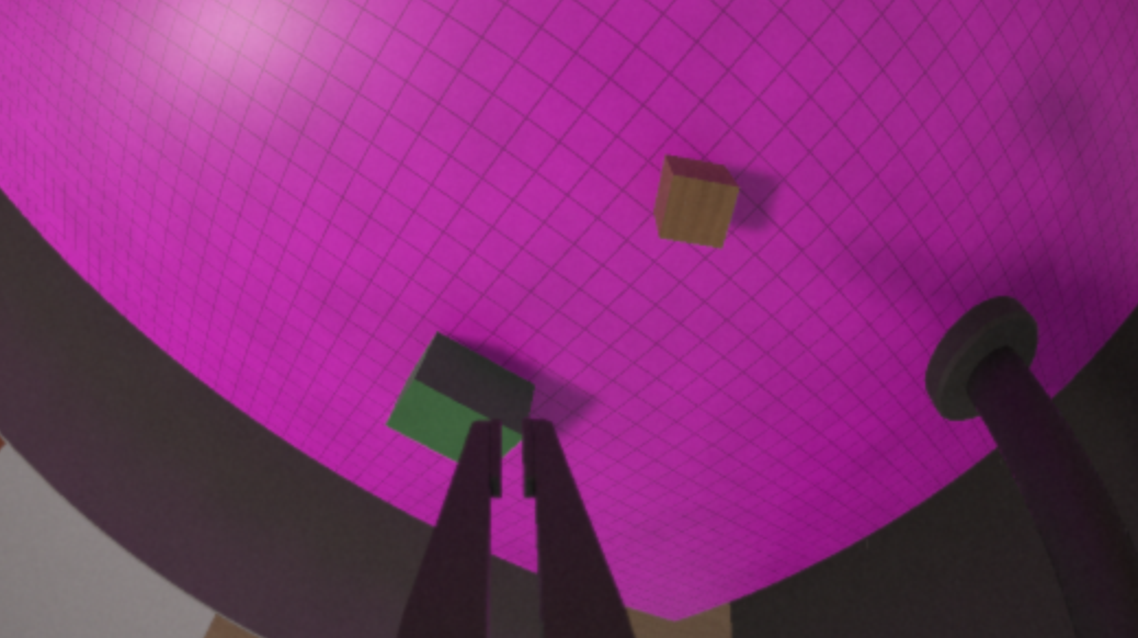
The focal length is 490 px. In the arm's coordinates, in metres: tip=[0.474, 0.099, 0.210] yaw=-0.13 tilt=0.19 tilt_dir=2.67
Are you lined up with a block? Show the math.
Block: pixel (459, 397)
Going straight down, the gripper lands at: (563, 196)
Error right in the picture ≈ -0.045 m
Error up in the picture ≈ -0.098 m
Picture right, in the arm's axes = (cos(yaw), sin(yaw)) = (cos(-0.13), sin(-0.13)) = (0.992, -0.130)
Picture up, in the arm's axes = (-sin(yaw), cos(yaw)) = (0.130, 0.992)
Move = error right * picture right + error up * picture up = -0.045 * (0.992, -0.130) + (-0.098) * (0.130, 0.992) = (-0.057, -0.091) m
New position = tip + move = (0.474, 0.099) + (-0.057, -0.091) = (0.417, 0.008) m
Distance to move = sqrt((-0.057)^2 + (-0.091)^2) = 0.107 m
Lined up (within 0.02 m)? 0.107 >= 0.02, so no
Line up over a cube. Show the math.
Cube: pixel (693, 202)
Going straight down, the gripper lands at: (563, 196)
Error right in the picture ≈ 0.054 m
Error up in the picture ≈ 0.013 m
Picture right, in the arm's axes = (cos(yaw), sin(yaw)) = (cos(-0.13), sin(-0.13)) = (0.992, -0.130)
Picture up, in the arm's axes = (-sin(yaw), cos(yaw)) = (0.130, 0.992)
Move = error right * picture right + error up * picture up = 0.054 * (0.992, -0.130) + 0.013 * (0.130, 0.992) = (0.055, 0.006) m
New position = tip + move = (0.474, 0.099) + (0.055, 0.006) = (0.529, 0.105) m
Distance to move = sqrt(0.055^2 + 0.006^2) = 0.055 m
Lined up already (within 0.02 m)? 0.055 >= 0.02, so no
